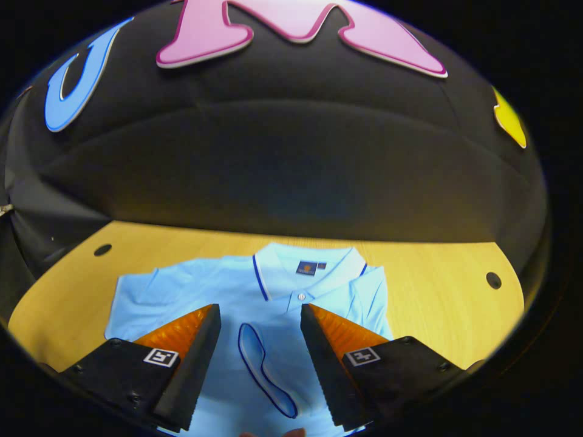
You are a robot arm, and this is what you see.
1. How far into the scene is the point at column 343, row 200, counting from the camera? Answer in a sentence.
Seen from the camera, the point at column 343, row 200 lies at a depth of 27.3 cm.
2. Which of the point at column 241, row 363 and the point at column 322, row 352 is at the greater distance from the camera? Answer in a sentence.
When the point at column 241, row 363 and the point at column 322, row 352 are compared by camera distance, the farther is the point at column 241, row 363.
3. Say whether the point at column 247, row 99 is located less than 11 cm from the camera that shot this. Write 1 for yes and 0 for no.
0
4. which is deeper the point at column 359, row 118 or the point at column 314, row 347
Answer in a sentence.
Of the pair the point at column 359, row 118 and the point at column 314, row 347, the one farther out is the point at column 359, row 118.
